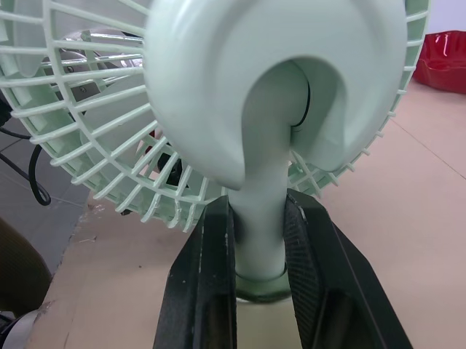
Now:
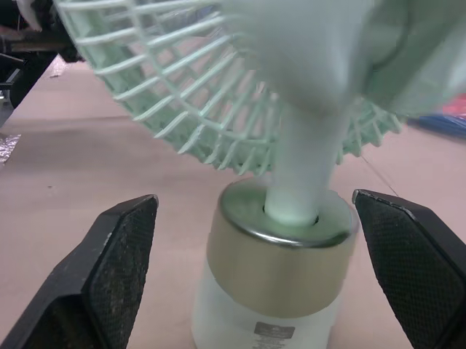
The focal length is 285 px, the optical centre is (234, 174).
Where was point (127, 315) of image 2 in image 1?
on the gripper
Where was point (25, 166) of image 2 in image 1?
[113, 241]
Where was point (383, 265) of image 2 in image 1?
on the gripper
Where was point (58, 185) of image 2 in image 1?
[147, 265]
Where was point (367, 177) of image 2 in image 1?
out of view
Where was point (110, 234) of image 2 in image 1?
on the gripper
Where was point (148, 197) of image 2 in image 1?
on the gripper
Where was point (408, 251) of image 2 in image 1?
on the gripper
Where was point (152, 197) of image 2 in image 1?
on the gripper
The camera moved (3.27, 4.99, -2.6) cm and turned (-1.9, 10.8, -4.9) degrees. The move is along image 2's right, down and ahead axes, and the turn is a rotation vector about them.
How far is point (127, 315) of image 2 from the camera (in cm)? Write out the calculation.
Match in image 1: it moves with the camera, so can't triangulate
Depth by eye ≈ 6.9 cm
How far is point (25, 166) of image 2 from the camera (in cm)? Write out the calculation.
Match in image 1: (113, 241)
Lens distortion: small
With the camera's turn undone = (113, 241) rotated by (1.9, -10.8, 4.9) degrees = (39, 224)
Parallax in y = 224 - 166 = 58 px
Pixels from centre = 224 - 174 = 50 px
Depth = (focal length · move down - pixels from centre · move ahead) / parallax = (285 · 4.99 - 50 · (-2.6)) / 58 = (1422.15 - (-130)) / 58 = 1552.15 / 58 = 26.8 cm
